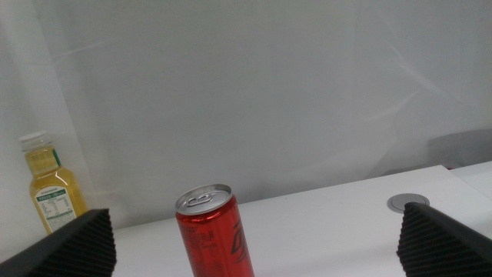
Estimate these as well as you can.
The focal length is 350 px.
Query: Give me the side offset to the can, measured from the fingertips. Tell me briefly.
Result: 3.3 centimeters to the left, roughly.
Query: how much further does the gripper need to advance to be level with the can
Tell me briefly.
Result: The can: 14.9 centimeters.
